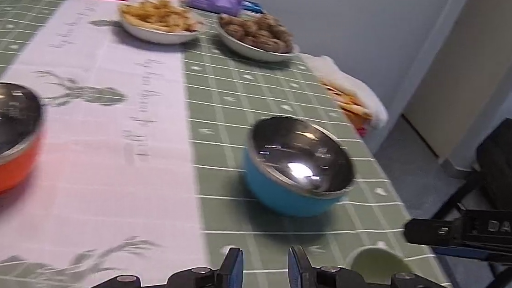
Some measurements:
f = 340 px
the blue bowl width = 11.9 centimetres
